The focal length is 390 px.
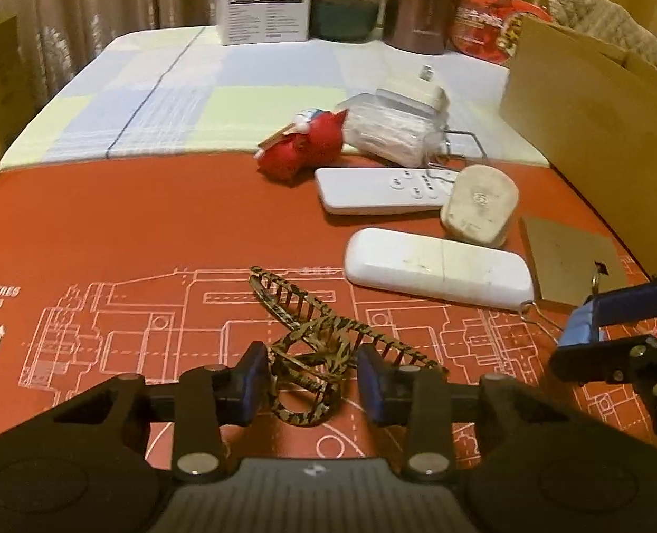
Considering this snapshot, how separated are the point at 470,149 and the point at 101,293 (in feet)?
1.053

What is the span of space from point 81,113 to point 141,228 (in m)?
0.225

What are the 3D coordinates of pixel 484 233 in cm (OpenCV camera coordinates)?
(9.7, -2.0, 23.0)

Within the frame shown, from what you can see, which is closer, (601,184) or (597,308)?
(597,308)

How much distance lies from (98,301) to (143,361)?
0.167ft

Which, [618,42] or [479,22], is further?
[618,42]

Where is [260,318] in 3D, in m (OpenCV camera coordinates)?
(-0.034, 0.026, 0.197)

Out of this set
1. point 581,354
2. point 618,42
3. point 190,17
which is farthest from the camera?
point 190,17

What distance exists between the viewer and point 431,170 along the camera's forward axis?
0.924ft

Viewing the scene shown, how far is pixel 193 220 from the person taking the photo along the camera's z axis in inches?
9.59

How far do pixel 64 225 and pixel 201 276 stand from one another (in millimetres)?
119

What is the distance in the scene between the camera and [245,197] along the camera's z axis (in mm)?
263

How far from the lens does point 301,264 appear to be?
22.6 centimetres

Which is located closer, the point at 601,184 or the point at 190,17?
the point at 601,184

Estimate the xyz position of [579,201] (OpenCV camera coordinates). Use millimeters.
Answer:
(231, -58, 305)

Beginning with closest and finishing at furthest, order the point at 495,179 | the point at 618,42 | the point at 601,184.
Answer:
the point at 495,179 < the point at 601,184 < the point at 618,42

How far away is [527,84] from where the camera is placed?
0.344m

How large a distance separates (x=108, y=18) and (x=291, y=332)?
154.1 cm

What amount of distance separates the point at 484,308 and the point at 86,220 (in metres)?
0.263

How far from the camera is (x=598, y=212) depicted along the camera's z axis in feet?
0.950

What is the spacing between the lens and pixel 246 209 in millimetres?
255

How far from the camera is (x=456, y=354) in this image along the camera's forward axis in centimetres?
19.2

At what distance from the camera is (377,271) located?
20.9 centimetres
